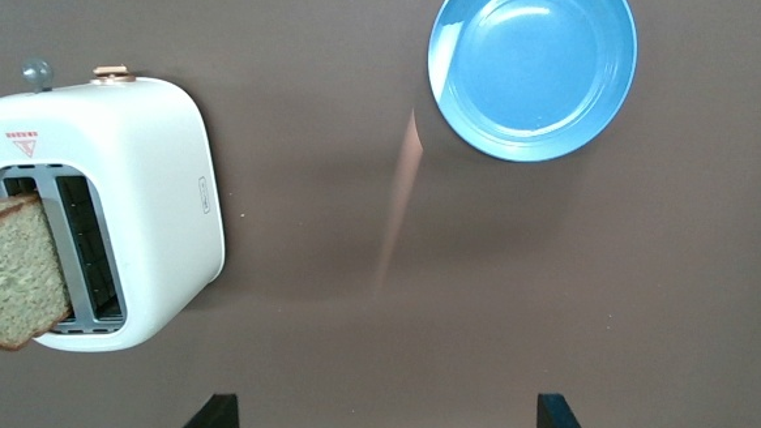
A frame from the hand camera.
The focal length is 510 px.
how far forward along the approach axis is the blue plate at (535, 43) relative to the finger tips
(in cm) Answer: Approximately 35.0 cm
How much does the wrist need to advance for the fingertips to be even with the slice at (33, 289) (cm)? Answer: Approximately 23.0 cm
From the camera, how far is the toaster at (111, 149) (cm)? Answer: Approximately 38.6 cm
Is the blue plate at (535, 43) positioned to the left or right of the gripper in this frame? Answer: Right
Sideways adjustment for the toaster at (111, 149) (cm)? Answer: Left by 23.0 cm
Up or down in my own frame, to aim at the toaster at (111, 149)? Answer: Up
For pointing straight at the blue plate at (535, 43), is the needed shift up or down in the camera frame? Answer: Up
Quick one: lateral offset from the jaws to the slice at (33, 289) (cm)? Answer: Left by 29.8 cm
